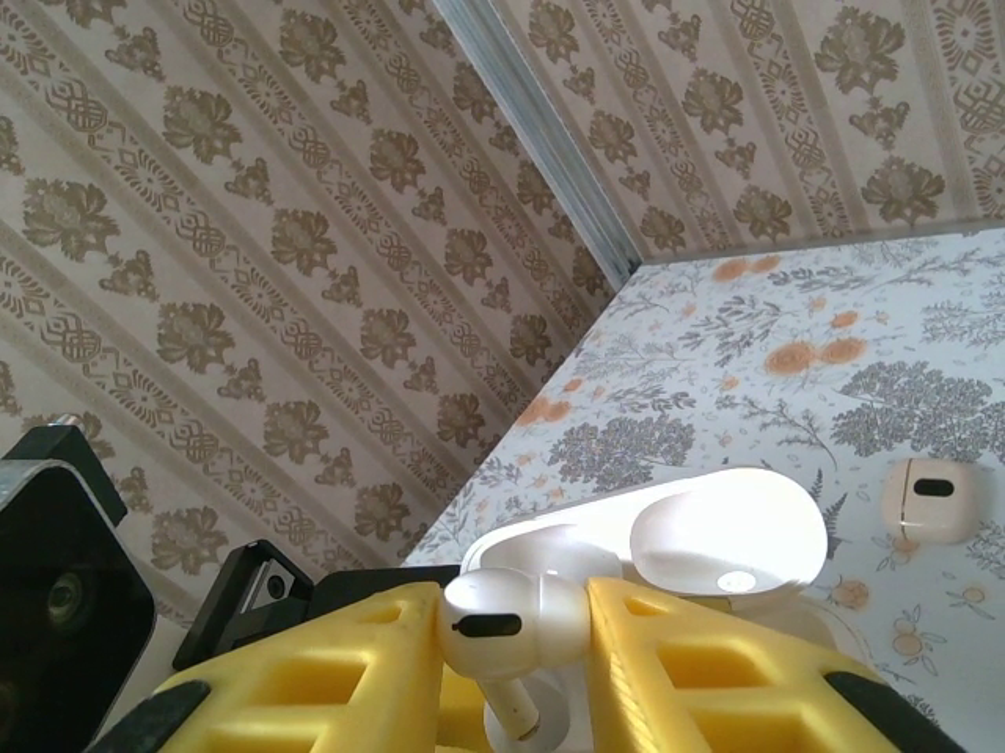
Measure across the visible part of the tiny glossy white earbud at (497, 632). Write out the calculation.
True size ~ 1.8 cm
Opposite edges: (441, 598), (555, 667)
Size in the image = sqrt((555 - 441)**2 + (667 - 598)**2) = 133 px
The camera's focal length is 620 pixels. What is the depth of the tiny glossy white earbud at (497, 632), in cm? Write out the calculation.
Distance from the camera = focal length * true size / size in the image = 620 * 1.8 / 133 = 8.4 cm
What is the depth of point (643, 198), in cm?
77.2
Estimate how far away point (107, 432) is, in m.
0.538
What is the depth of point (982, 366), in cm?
40.6
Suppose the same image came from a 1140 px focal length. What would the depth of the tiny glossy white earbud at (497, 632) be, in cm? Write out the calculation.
Distance from the camera = focal length * true size / size in the image = 1140 * 1.8 / 133 = 15.4 cm
